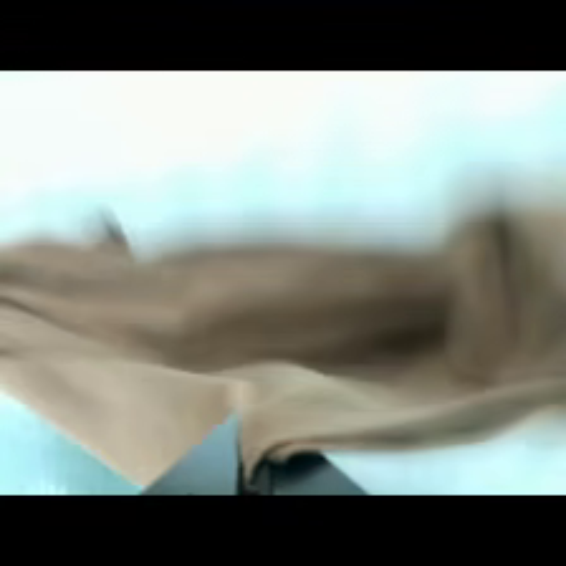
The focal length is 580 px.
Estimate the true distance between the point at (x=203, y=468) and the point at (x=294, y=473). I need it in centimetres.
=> roughly 2.2 cm
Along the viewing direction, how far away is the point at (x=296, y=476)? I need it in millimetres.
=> roughly 140 mm
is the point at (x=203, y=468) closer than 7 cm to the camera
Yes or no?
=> no
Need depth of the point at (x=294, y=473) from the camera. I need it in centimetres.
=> roughly 14.2 cm
